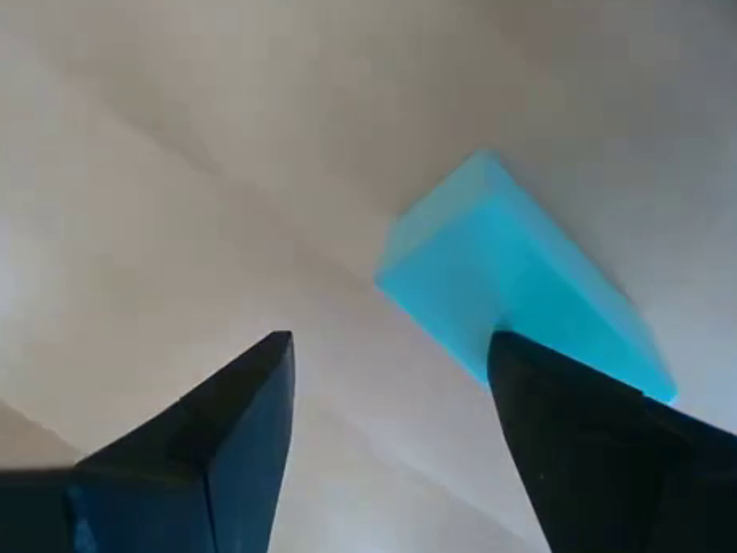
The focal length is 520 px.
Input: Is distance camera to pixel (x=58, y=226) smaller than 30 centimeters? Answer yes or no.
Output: yes
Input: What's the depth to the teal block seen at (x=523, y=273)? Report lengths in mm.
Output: 104
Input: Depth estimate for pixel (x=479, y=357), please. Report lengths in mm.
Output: 115
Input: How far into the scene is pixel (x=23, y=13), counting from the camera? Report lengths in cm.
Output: 12.1
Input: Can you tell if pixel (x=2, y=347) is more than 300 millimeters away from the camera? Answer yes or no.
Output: no
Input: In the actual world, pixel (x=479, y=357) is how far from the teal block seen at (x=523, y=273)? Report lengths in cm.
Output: 2.2
